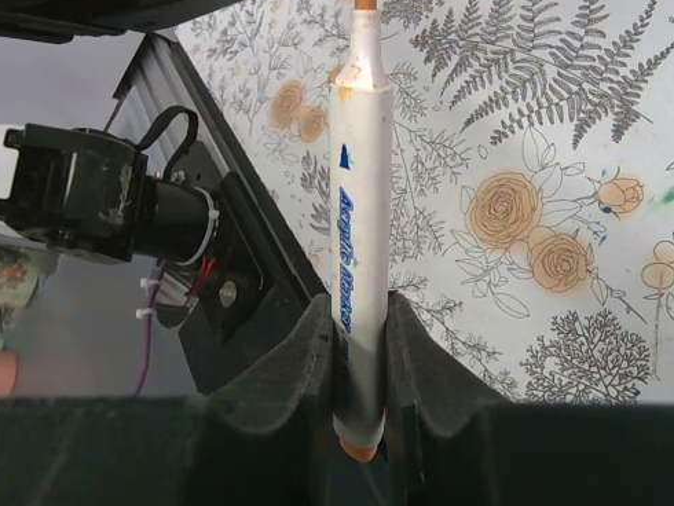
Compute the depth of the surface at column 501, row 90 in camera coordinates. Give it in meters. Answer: Maybe 0.282m.
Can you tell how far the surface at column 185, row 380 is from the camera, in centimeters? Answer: Roughly 44.6cm.
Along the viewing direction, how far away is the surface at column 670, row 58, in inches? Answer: It's roughly 8.8in from the lens.
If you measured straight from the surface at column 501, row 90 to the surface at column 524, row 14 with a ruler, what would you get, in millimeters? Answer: Looks like 43mm.
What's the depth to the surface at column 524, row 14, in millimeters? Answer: Close to 280mm.
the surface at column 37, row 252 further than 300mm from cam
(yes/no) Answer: Yes
